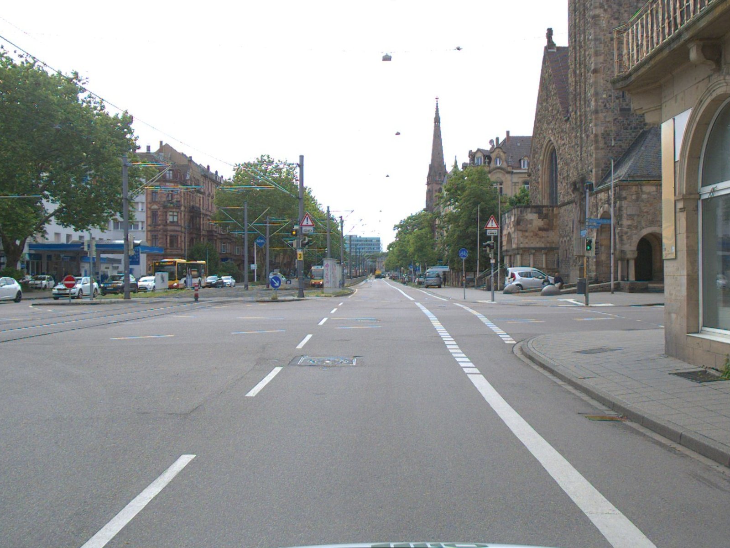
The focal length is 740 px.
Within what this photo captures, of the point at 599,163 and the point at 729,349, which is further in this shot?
the point at 599,163

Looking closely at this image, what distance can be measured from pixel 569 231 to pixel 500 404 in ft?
170

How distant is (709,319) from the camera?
1152cm

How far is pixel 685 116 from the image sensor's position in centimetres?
1173

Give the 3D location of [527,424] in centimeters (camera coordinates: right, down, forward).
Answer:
(175, 155, 787)

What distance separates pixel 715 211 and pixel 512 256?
56661 mm

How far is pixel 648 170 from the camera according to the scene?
46.4 meters

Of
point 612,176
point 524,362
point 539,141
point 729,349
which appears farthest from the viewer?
point 539,141

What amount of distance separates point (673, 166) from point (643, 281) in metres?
34.7

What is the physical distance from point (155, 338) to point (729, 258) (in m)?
12.2

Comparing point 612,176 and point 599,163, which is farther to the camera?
point 599,163

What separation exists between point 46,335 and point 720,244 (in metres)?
14.8

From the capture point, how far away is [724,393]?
29.0ft

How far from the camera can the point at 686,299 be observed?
1165 centimetres

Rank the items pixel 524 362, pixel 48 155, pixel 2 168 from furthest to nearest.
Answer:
pixel 48 155, pixel 2 168, pixel 524 362

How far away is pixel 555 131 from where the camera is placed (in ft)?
205

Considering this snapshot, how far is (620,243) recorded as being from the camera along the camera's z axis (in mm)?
46556

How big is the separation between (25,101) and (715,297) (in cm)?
5977

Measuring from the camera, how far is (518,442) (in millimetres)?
7057

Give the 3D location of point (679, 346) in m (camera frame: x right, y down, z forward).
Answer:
(5.20, 1.14, 12.03)

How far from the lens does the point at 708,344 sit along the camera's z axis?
10.9 m

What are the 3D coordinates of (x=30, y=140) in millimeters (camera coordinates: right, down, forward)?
(-26441, -10034, 59243)
